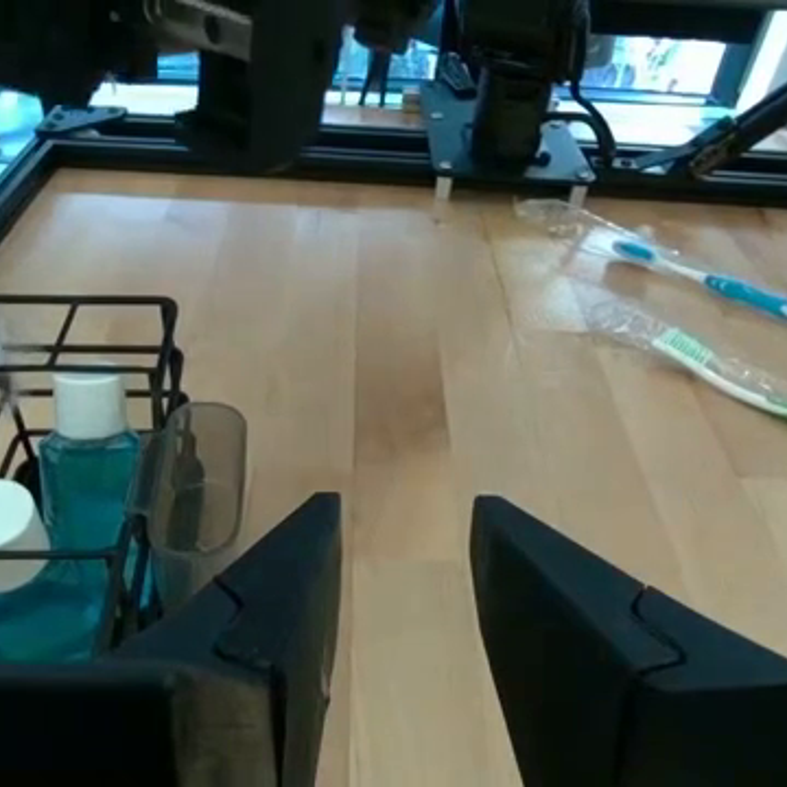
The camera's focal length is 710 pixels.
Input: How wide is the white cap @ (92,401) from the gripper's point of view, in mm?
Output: 22 mm
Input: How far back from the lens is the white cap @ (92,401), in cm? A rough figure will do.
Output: 22 cm
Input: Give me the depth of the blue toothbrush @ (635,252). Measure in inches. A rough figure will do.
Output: 19 in
